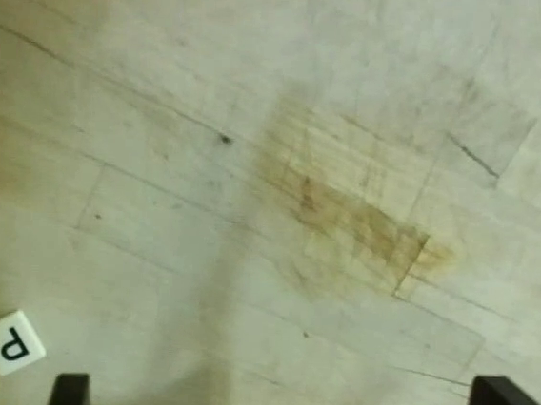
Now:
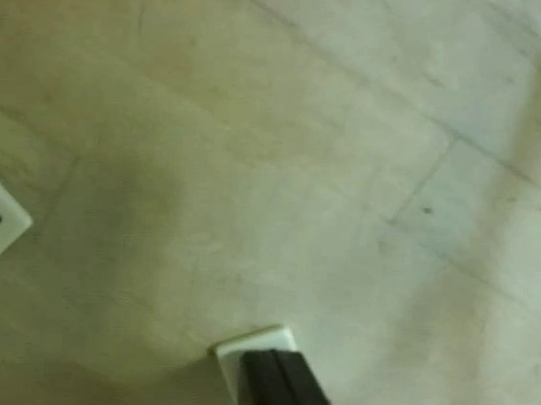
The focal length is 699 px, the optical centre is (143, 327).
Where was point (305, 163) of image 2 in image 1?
[6, 193]
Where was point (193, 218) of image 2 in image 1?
out of view
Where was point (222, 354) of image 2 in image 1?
out of view
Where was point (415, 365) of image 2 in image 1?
[120, 326]
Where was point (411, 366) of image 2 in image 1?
[117, 327]
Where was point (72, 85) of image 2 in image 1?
out of view
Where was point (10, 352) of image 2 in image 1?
out of view
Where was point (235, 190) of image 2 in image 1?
out of view
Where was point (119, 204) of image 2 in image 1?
out of view
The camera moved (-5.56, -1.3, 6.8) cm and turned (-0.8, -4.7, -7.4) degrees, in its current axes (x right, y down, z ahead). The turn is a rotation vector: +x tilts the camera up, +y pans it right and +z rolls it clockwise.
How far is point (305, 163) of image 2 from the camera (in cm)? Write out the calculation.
Match in image 1: (6, 193)
Lens distortion: small
With the camera's turn undone = (6, 193) rotated by (0.8, 4.7, 7.4) degrees = (83, 172)
Parallax in x = 83 - 305 = -222 px
Pixels from centre = 83 - 143 = -60 px
Depth = (focal length × move right - pixels from centre × move ahead) / parallax = (699 × (-5.56) - (-60) × 6.8) / (-222) = (-3886.44 - (-408)) / (-222) = -3478.44 / (-222) = 15.7 cm
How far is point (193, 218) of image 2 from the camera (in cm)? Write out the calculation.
Match in image 1: out of view, so can't triangulate
Depth ≈ 16.3 cm
